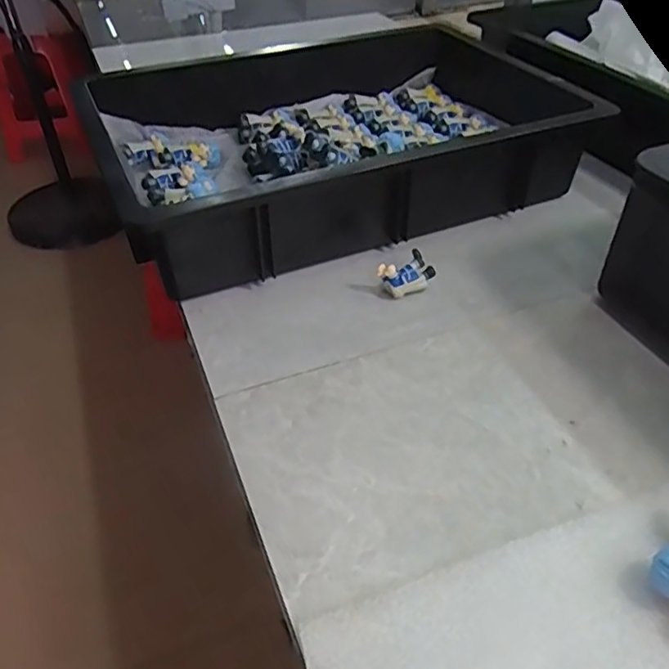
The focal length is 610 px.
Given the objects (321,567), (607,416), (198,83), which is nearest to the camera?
(321,567)

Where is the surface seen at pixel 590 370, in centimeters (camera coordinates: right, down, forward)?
(18.3, 2.6, 44.1)

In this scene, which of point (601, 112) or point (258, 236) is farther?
point (601, 112)

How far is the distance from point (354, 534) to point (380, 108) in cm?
54.9

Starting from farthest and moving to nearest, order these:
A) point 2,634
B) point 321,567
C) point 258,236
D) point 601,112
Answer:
1. point 2,634
2. point 601,112
3. point 258,236
4. point 321,567

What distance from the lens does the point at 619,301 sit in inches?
19.34

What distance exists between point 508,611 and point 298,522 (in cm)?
11.9

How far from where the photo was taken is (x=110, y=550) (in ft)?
6.043

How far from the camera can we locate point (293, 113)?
2.358 feet

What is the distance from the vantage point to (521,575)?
0.319 m

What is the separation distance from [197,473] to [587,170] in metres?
1.534

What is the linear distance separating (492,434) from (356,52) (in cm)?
62.7

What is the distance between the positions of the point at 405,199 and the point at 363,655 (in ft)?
1.180

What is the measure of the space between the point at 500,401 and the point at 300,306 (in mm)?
176

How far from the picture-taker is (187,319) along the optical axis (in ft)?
1.607

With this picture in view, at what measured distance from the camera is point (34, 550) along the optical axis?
70.31 inches

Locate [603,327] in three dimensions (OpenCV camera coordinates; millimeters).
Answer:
(208, -5, 474)

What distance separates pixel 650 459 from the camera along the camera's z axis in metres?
0.381

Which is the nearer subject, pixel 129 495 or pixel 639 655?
pixel 639 655

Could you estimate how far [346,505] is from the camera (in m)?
0.357

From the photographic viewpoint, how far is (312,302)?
0.505 meters

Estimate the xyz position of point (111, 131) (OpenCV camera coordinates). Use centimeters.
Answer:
(-23.9, -21.8, 65.8)

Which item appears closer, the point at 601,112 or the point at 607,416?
the point at 607,416
